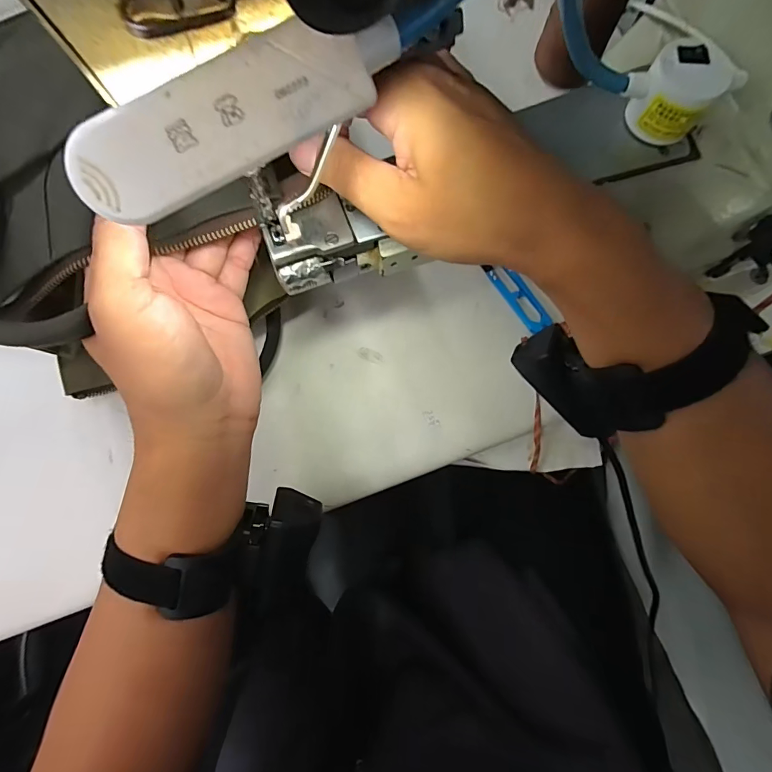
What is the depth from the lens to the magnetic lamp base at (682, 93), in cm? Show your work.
Opposite edges: (630, 133), (719, 49)
Actual size parallel to the image plane: about 6.3 cm
Size in pixels = sqrt((719 - 630)^2 + (133 - 49)^2) = 122 px
Focal length: about 430 px
Depth = focal length * actual size / size in pixels = 430 * 6.3 / 122 = 22.2 cm
